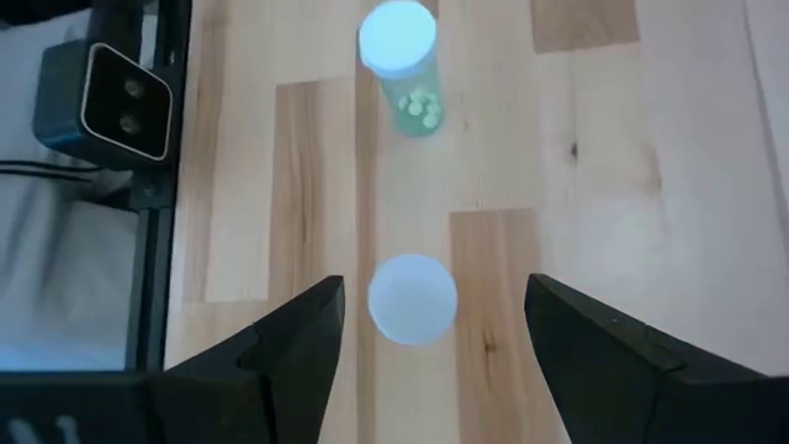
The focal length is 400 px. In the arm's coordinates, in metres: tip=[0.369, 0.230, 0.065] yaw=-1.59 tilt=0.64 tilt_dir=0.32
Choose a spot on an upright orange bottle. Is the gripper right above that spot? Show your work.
Upright orange bottle: at (413, 297)
Where the gripper would land: (441, 292)
Error right in the picture ~ -0.008 m
Error up in the picture ~ -0.001 m
Picture right, in the arm's axes = (cos(yaw), sin(yaw)) = (cos(-1.59), sin(-1.59)) = (-0.019, -1.000)
Picture up, in the arm's axes = (-sin(yaw), cos(yaw)) = (1.000, -0.019)
Move = error right * picture right + error up * picture up = -0.008 * (-0.019, -1.000) + (-0.001) * (1.000, -0.019) = (-0.001, 0.008) m
Goal = tip + move = (0.369, 0.230) + (-0.001, 0.008) = (0.368, 0.238) m
Distance to move = sqrt((-0.001)**2 + 0.008**2) = 0.008 m
Lined up (within 0.02 m)? 0.008 < 0.02, so yes
